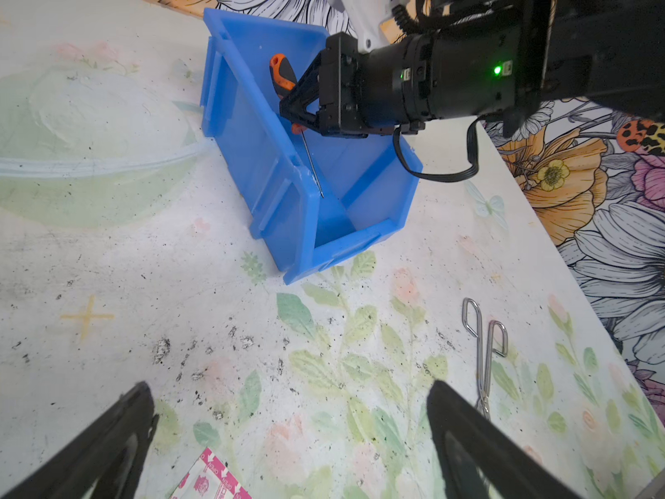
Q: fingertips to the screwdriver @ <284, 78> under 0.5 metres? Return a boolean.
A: True
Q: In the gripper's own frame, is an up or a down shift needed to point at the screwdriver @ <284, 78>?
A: Up
